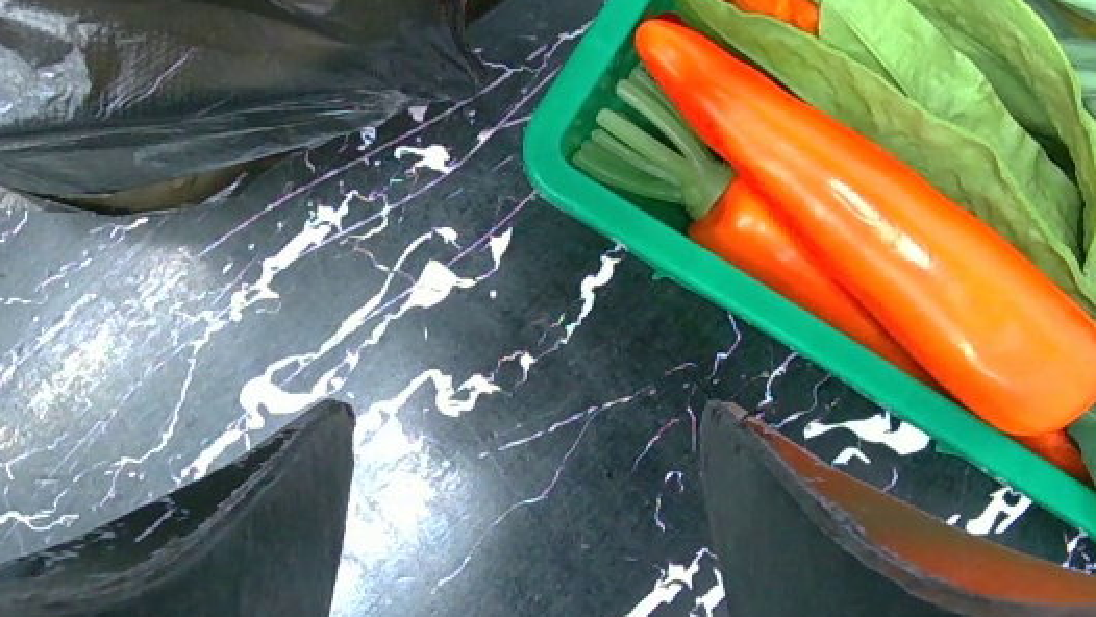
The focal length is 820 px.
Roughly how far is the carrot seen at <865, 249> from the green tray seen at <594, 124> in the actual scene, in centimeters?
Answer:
Roughly 10 cm.
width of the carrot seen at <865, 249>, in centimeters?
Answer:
Roughly 4 cm.
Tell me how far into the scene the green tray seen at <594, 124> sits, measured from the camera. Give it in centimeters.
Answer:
Roughly 27 cm.
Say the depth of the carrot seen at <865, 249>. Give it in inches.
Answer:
Roughly 10 in.
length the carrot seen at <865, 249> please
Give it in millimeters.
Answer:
Roughly 172 mm.
